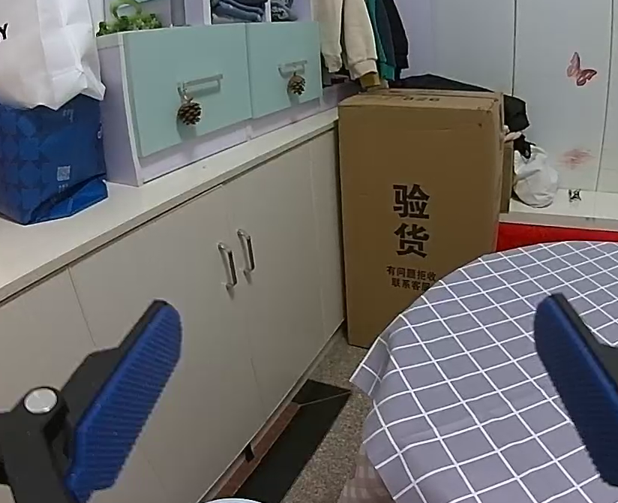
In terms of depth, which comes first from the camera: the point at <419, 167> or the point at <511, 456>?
point at <511, 456>
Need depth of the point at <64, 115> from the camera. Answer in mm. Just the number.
686
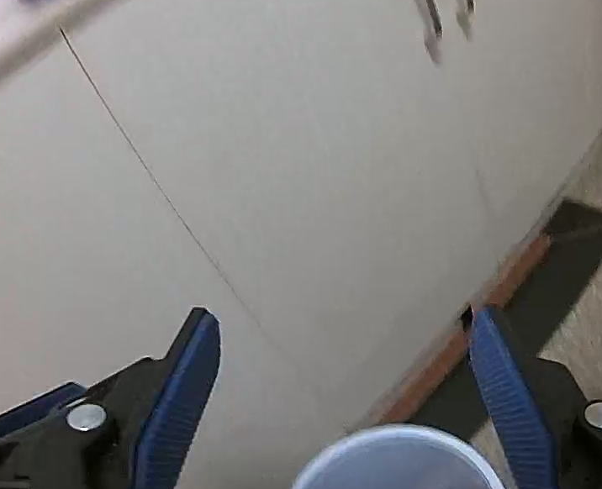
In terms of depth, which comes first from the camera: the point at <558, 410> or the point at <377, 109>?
point at <558, 410>
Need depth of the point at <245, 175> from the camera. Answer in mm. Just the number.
485
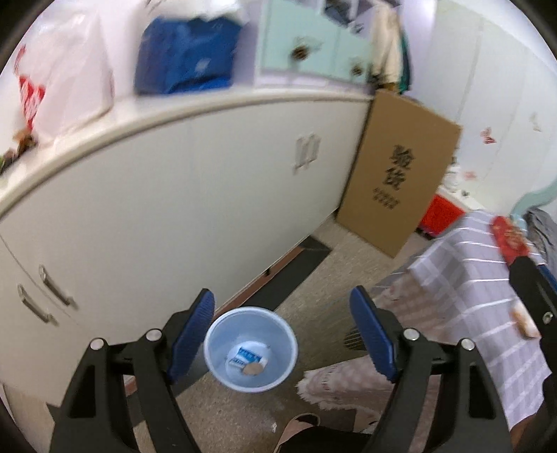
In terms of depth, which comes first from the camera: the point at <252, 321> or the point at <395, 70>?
point at <252, 321>
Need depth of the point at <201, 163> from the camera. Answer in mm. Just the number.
384
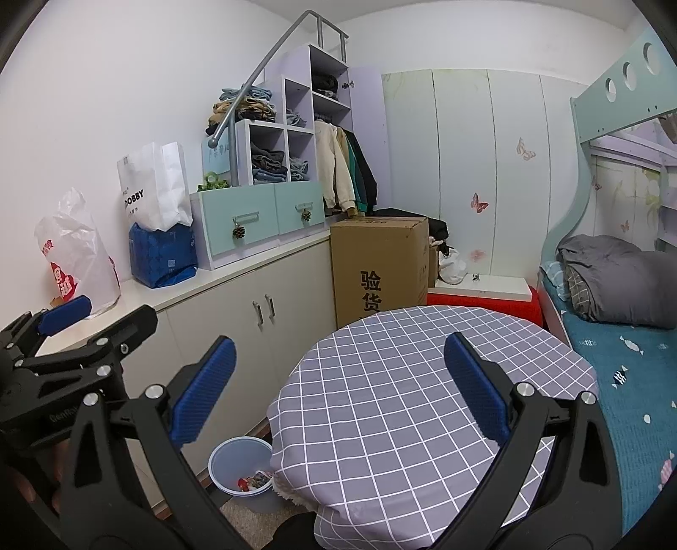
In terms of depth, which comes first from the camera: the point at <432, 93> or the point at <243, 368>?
point at <243, 368>
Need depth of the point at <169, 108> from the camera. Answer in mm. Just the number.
867
